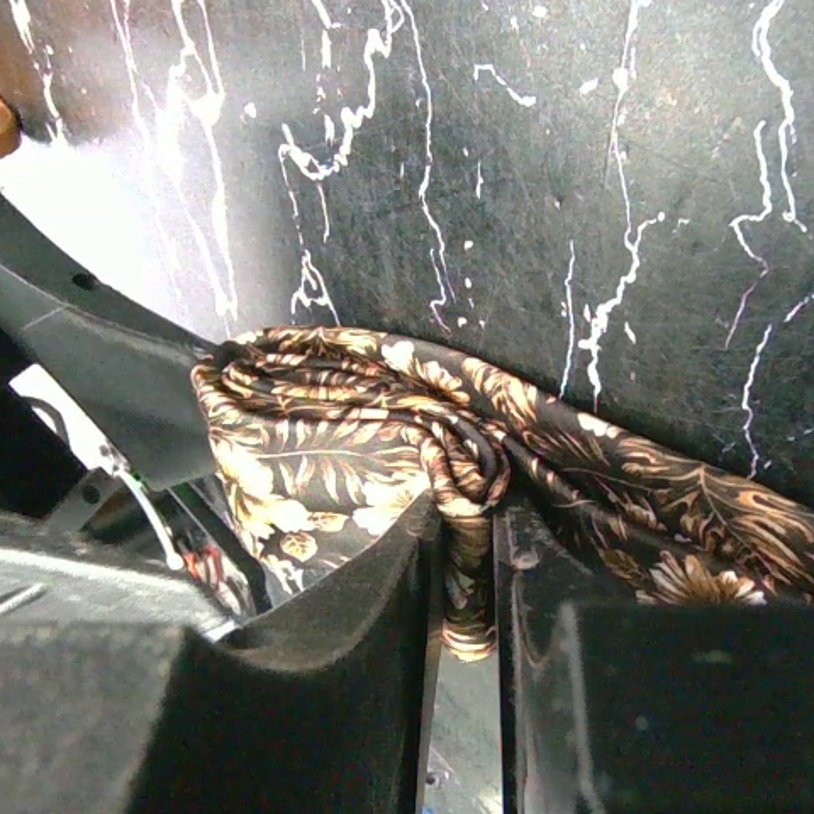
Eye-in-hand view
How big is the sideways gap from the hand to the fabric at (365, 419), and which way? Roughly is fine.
Left by 2 cm
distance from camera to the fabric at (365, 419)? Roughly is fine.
~14 cm
